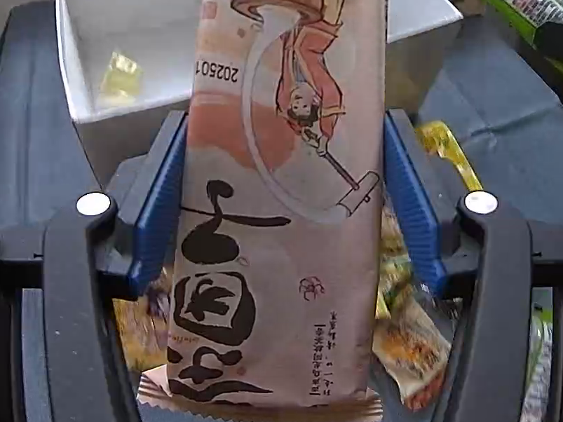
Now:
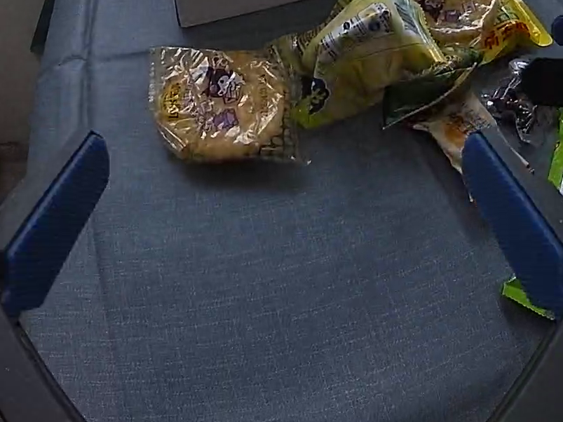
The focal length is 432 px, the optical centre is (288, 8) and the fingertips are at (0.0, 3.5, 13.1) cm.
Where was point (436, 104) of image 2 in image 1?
[376, 317]
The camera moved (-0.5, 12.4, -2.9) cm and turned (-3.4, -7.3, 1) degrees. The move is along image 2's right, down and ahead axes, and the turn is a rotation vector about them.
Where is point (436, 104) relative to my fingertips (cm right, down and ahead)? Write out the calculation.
In image 1: (376, 317)
Lens distortion: too large to triangulate
Estimated depth ≈ 25.7 cm
Right of the camera ≈ 9.4 cm
Down from the camera ≈ 6.0 cm
From the fingertips = (right, down, depth) - fingertips = (9.4, 6.0, 25.7) - (0.0, 3.5, 13.1) = (9.4, 2.5, 12.6) cm
Between the fingers? no
